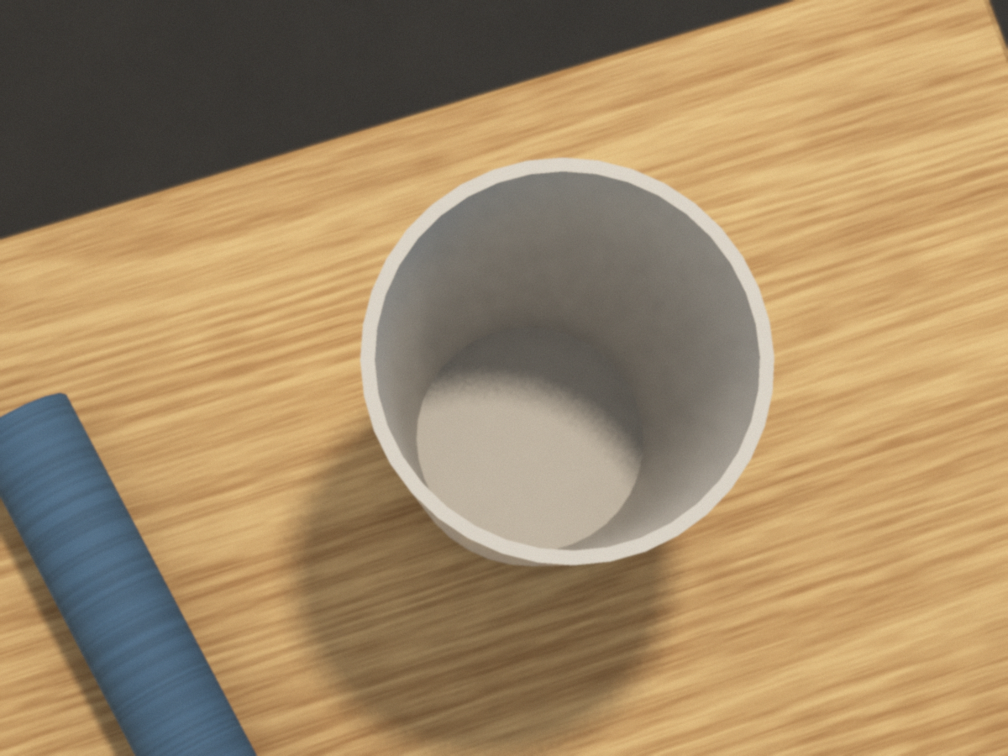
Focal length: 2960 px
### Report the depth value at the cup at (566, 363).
0.727 m

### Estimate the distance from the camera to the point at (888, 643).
0.723 m

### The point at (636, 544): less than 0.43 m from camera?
nope

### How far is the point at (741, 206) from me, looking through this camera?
0.742 m

